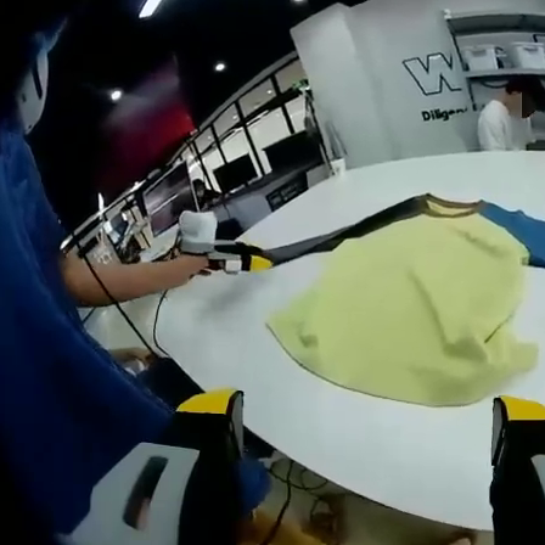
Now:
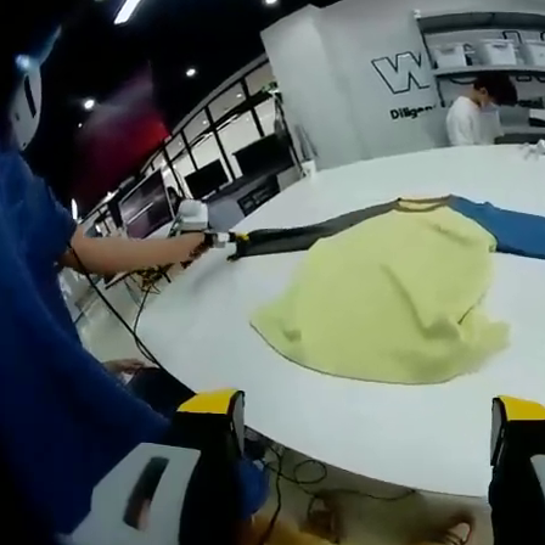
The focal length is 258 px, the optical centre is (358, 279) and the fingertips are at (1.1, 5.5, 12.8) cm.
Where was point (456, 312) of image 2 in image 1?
[483, 330]
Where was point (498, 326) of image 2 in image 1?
[527, 347]
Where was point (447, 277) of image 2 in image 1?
[475, 290]
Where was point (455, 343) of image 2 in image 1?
[481, 364]
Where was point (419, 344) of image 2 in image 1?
[442, 362]
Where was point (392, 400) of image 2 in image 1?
[408, 421]
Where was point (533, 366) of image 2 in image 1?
out of view
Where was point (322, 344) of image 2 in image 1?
[340, 354]
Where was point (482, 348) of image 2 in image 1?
[508, 369]
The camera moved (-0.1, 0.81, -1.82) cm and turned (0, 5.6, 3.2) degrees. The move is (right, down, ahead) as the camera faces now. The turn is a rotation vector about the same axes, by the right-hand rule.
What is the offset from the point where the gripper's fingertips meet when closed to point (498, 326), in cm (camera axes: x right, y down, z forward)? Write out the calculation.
In image 1: (527, 347)
Lens distortion: too large to triangulate
Depth ≈ 23.7 cm
Right of the camera ≈ 14.5 cm
Down from the camera ≈ 4.8 cm
Offset = (right, down, depth) - fingertips = (14.5, 4.8, 23.7) - (1.1, 5.5, 12.8) = (13.4, -0.7, 10.9) cm
Between the fingers? no
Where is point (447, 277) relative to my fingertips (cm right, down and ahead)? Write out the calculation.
In image 1: (475, 290)
Lens distortion: small
Corrected for the turn = (475, 290) rotated by (0, -5.6, -3.2) degrees = (446, 284)
Disparity in y = 284 - 277 = 7 px, too small to triangulate
Depth ≈ 31.8 cm
Right of the camera ≈ 11.3 cm
Down from the camera ≈ -0.3 cm
Offset = (right, down, depth) - fingertips = (11.3, -0.3, 31.8) - (1.1, 5.5, 12.8) = (10.2, -5.8, 19.0) cm
Between the fingers? no
